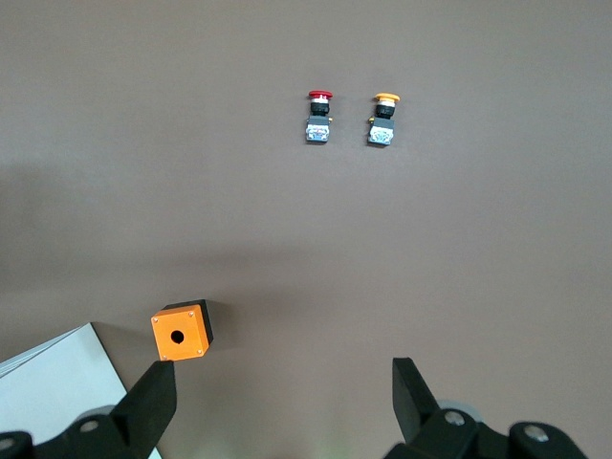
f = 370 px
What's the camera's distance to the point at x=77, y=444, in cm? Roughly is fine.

10 cm

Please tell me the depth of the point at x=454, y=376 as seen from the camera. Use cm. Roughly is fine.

66 cm

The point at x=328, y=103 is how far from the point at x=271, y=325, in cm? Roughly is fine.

39 cm

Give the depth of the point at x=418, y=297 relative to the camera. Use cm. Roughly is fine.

64 cm

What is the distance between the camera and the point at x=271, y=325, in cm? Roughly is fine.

65 cm

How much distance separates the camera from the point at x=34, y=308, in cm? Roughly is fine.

65 cm

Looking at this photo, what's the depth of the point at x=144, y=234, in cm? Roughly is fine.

64 cm

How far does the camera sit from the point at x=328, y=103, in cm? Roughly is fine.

58 cm

